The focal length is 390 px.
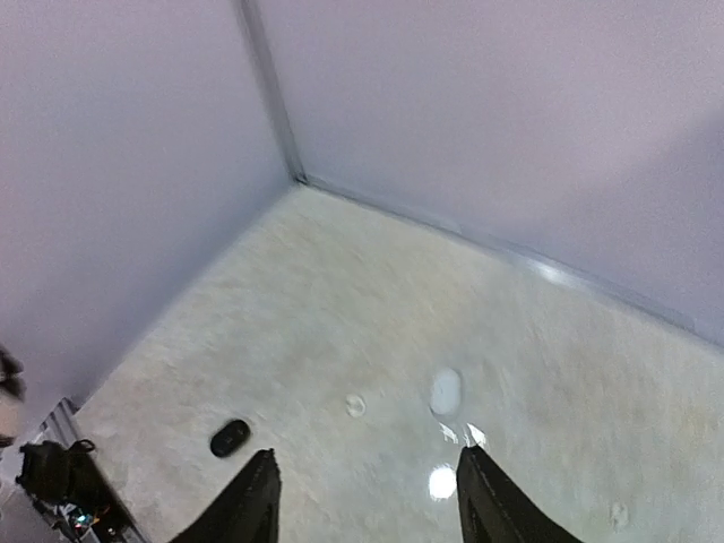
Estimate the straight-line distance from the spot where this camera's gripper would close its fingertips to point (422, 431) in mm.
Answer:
421

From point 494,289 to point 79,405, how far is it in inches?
32.55

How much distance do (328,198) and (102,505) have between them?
730 millimetres

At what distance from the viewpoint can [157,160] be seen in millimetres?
610

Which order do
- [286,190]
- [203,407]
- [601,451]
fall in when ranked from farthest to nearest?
[286,190], [203,407], [601,451]

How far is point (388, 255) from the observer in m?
0.687

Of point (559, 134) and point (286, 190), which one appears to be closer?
point (559, 134)

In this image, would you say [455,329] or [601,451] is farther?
[455,329]

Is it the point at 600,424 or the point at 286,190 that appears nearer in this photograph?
the point at 600,424

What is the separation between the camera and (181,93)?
1.945 ft

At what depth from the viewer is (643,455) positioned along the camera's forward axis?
1.260 feet

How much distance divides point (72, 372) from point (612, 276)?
997 millimetres

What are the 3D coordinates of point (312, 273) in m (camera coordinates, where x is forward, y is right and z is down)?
(0.686, -0.091, 0.006)

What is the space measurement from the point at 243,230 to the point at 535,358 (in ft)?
2.149

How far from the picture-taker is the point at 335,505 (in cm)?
42.5

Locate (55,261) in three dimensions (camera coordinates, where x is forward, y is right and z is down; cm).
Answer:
(50.6, -51.7, -1.3)

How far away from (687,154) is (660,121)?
0.056 meters

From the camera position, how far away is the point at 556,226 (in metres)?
0.567

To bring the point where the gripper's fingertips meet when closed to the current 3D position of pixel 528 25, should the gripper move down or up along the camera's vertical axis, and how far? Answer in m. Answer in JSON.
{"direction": "up", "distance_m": 0.353}

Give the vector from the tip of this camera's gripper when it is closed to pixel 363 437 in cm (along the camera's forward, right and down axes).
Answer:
(38.9, -0.1, 17.0)

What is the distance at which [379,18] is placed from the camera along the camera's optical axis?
498 millimetres

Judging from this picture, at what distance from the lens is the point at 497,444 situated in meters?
0.446

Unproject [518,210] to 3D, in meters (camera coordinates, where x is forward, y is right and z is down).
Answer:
(0.596, 0.255, -0.097)

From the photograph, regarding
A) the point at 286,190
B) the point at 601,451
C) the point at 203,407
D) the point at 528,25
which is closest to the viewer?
the point at 528,25

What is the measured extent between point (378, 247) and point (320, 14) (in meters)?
0.430

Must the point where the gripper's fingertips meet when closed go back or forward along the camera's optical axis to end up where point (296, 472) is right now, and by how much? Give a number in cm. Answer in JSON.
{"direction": "forward", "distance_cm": 36.7}

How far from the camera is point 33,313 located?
49.0 cm
